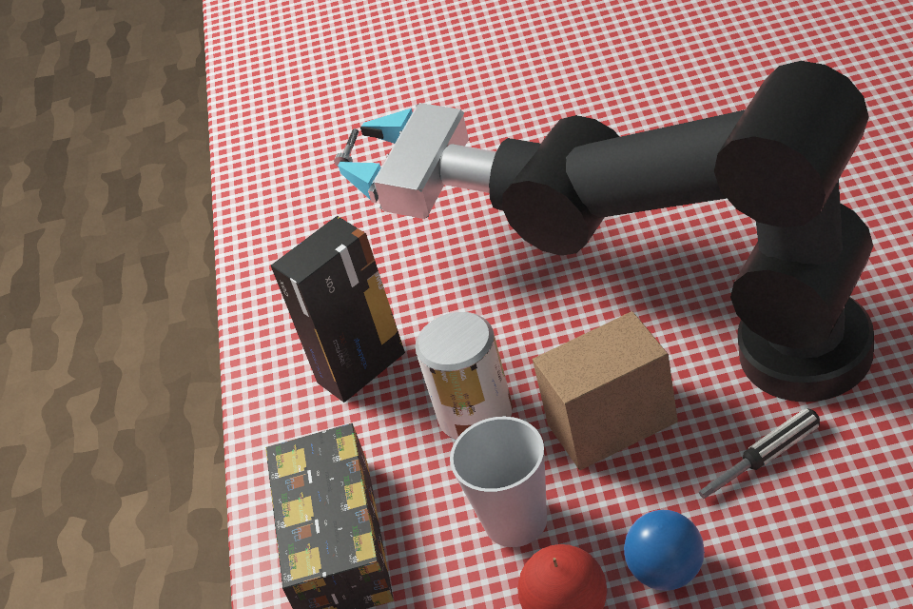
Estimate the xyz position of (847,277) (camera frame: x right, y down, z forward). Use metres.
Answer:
(0.343, -0.024, 1.258)

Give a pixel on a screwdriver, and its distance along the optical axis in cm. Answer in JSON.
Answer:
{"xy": [767, 448], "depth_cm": 127.6}

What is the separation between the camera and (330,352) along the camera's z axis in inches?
54.99

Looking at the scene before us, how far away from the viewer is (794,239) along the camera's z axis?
4.000 feet

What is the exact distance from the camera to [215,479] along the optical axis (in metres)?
2.62

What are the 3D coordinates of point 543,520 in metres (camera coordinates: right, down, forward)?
(0.077, 0.191, 1.275)

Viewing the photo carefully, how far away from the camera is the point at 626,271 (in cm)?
149.6

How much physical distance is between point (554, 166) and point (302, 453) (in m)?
0.36

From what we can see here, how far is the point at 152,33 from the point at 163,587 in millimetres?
1778

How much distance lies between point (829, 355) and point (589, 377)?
9.02 inches

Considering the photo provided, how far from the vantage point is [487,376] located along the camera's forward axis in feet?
4.33

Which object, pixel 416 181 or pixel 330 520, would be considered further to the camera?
pixel 416 181

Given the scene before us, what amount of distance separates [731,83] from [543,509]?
65.3 centimetres

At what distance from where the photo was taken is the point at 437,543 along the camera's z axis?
4.260 feet

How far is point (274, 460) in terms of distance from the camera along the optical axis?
1326 mm

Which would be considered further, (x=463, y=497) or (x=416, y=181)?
(x=416, y=181)

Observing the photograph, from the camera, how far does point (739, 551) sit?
1.23 metres

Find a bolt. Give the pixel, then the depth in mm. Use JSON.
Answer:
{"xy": [347, 149], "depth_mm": 1500}

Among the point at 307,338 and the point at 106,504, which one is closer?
the point at 307,338
